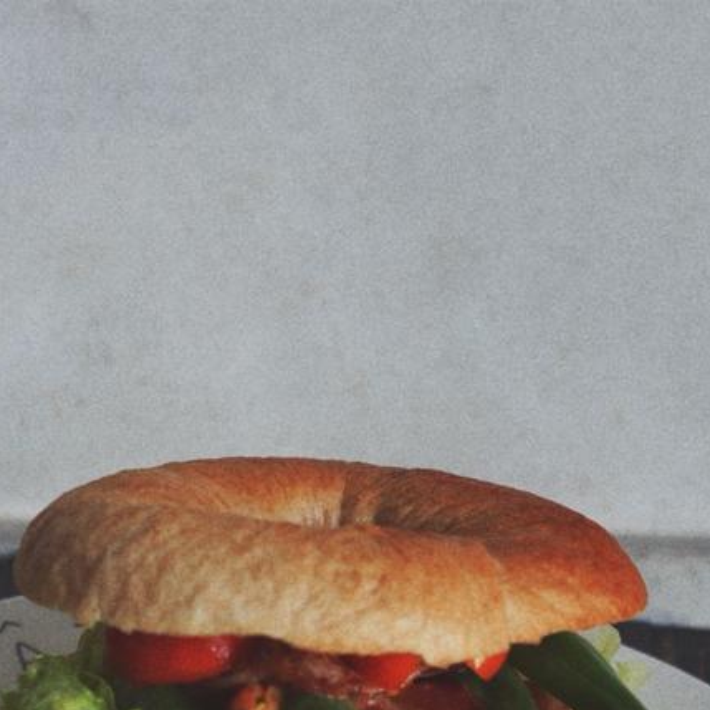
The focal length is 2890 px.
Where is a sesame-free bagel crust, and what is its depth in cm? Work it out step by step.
Position in the image: (325, 560)
Endpoints: (25, 543), (641, 581)
Apparent span = √((641 - 25)² + (581 - 543)²) = 617 px
True span ≈ 10.4 cm
Depth = focal length · true span / apparent span = 2890 · 10.4 / 617 = 48.7 cm
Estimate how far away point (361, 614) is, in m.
0.470
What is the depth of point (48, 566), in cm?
50.1
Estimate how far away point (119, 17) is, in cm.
64.1
